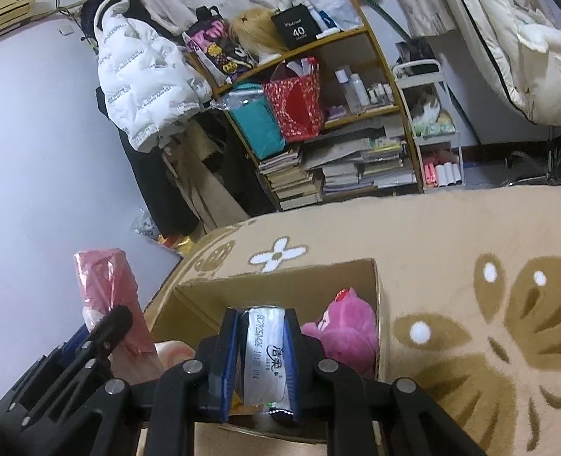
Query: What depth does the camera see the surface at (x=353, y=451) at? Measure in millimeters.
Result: 41
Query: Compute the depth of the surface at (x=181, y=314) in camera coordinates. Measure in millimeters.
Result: 298
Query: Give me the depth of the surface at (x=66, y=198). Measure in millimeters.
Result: 880
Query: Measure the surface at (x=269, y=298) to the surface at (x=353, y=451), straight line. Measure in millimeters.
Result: 231
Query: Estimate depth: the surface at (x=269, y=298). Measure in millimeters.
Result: 269
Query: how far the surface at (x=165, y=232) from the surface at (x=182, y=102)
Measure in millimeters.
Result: 628
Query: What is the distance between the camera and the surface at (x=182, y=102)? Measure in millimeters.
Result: 766
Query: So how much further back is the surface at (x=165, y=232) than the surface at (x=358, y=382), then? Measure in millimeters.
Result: 1076
